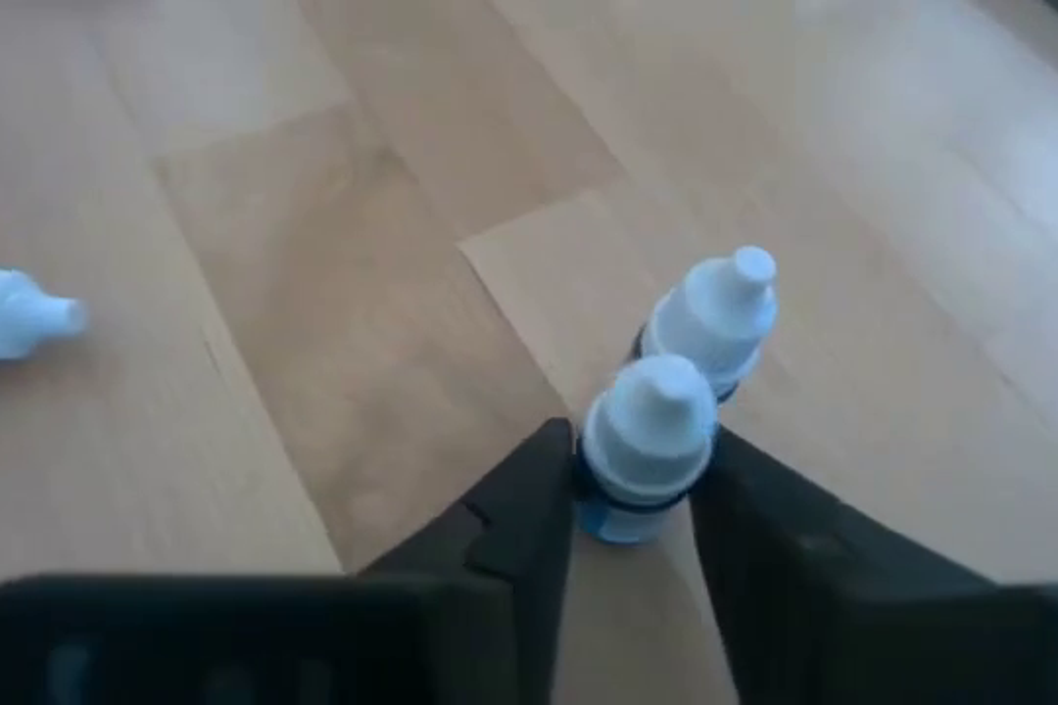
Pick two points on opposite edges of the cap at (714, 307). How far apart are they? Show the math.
Real span ≈ 1.5 cm
Opposite edges: (676, 286), (767, 336)
Span in the image = √((767 - 676)² + (336 - 286)²) = 104 px
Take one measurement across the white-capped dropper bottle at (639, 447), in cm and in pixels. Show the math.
Real span ≈ 1.8 cm
Opposite edges: (589, 410), (690, 485)
Span in the image = √((690 - 589)² + (485 - 410)²) = 126 px
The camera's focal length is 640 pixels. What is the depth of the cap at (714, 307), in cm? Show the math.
Depth = focal length · real span / span in the image = 640 · 1.5 / 104 = 9.2 cm
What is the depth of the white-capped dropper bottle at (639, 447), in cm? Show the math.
Depth = focal length · real span / span in the image = 640 · 1.8 / 126 = 9.1 cm
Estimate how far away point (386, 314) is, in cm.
12.7
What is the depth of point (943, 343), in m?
0.149
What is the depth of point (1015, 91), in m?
0.204
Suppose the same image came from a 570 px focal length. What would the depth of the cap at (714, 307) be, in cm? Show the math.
Depth = focal length · real span / span in the image = 570 · 1.5 / 104 = 8.2 cm
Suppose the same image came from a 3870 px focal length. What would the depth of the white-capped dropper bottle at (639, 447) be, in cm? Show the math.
Depth = focal length · real span / span in the image = 3870 · 1.8 / 126 = 55.3 cm
